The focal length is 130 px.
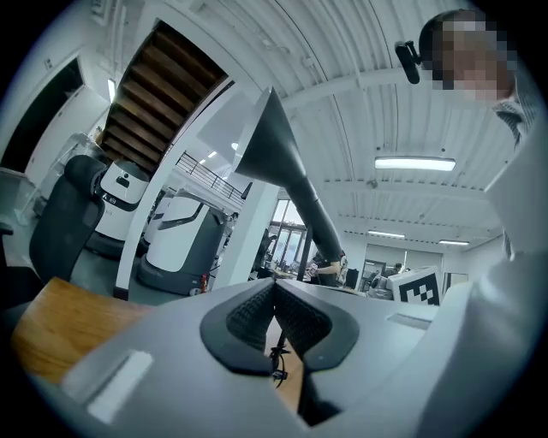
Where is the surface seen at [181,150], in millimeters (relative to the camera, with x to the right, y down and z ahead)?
(-747, -555, 858)

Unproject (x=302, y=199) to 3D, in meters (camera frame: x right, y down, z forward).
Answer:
(0.047, -0.029, 0.204)

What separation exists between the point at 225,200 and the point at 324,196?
525.4cm

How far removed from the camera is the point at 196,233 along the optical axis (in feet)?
3.944

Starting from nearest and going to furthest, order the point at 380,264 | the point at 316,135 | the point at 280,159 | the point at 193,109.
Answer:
the point at 280,159
the point at 193,109
the point at 316,135
the point at 380,264

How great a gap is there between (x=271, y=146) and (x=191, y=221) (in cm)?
131.9

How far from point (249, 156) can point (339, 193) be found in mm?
3335

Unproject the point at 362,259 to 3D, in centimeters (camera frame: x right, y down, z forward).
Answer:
(372.6, 175.3, 465.6)

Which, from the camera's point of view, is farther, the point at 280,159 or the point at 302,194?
the point at 302,194

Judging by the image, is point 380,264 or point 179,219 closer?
point 179,219

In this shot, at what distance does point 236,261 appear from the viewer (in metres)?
1.080

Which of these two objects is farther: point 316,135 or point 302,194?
point 316,135

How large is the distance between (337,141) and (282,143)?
7.022 feet

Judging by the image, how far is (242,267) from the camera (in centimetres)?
112.5

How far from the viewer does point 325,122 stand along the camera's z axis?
1.492 meters

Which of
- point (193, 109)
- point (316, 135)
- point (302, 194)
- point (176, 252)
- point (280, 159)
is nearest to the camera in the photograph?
point (280, 159)

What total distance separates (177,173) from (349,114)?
635.4 cm

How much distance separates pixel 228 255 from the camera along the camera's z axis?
1178 mm

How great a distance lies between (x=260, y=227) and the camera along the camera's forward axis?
1258 millimetres

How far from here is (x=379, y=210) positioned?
289.2cm

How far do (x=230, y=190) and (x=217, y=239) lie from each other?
6.501 m

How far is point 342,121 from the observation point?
1.366 metres

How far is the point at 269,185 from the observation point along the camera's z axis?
131.2 cm
